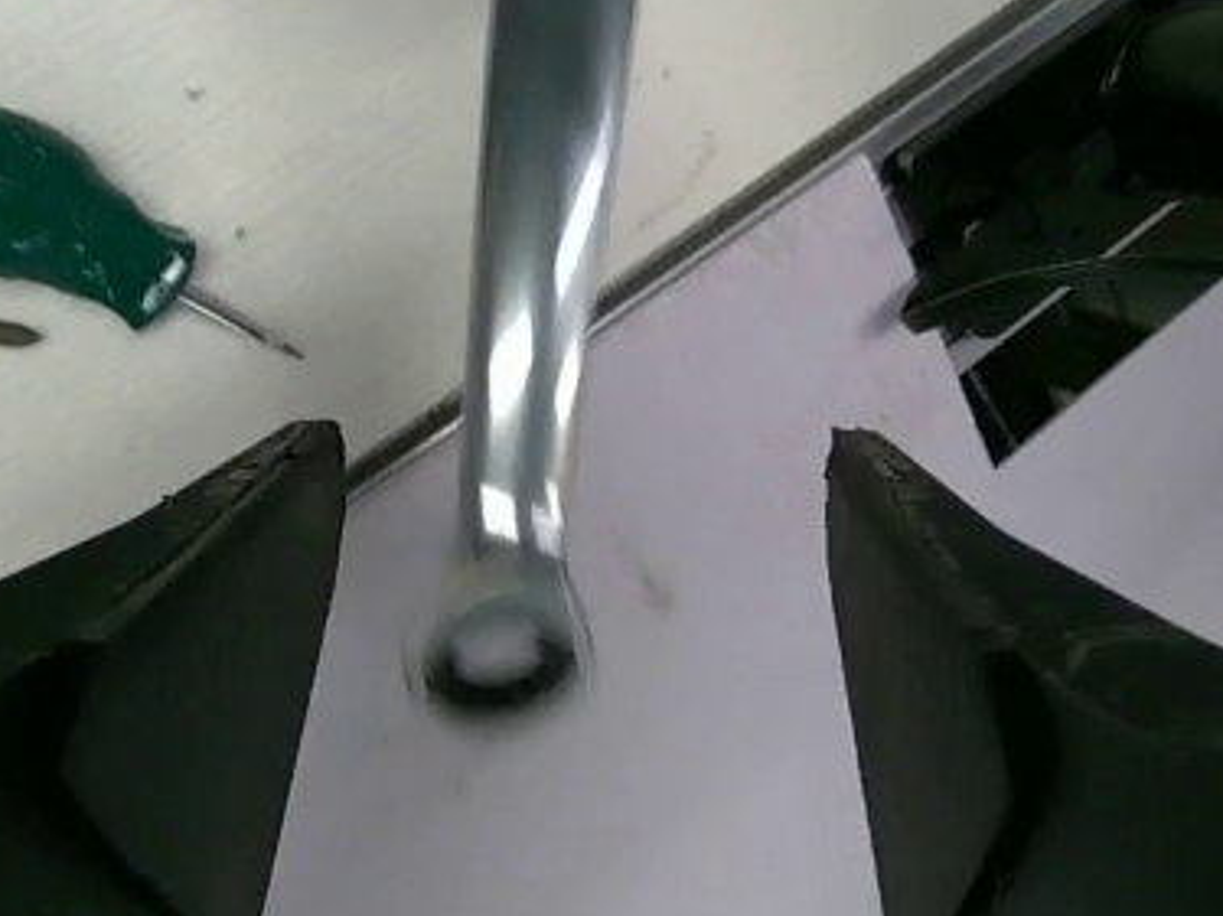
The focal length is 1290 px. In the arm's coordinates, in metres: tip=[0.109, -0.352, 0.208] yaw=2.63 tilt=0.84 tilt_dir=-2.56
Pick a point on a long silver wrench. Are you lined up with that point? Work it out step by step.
Long silver wrench: pixel (549, 105)
Spot straight below the gripper: (259, 264)
Gap right in the image ~ 0.006 m
Gap up in the image ~ 0.040 m
Image right, in the arm's axes = (cos(yaw), sin(yaw)) = (cos(2.63), sin(2.63)) = (-0.872, 0.490)
Image up, in the arm's axes = (-sin(yaw), cos(yaw)) = (-0.490, -0.872)
Move = gap right * image right + gap up * image up = 0.006 * (-0.872, 0.490) + 0.040 * (-0.490, -0.872) = (-0.025, -0.032) m
Target = tip + move = (0.109, -0.352) + (-0.025, -0.032) = (0.084, -0.384) m
Distance to move = sqrt((-0.025)**2 + (-0.032)**2) = 0.041 m
Lined up (within 0.02 m)? 0.041 >= 0.02, so no
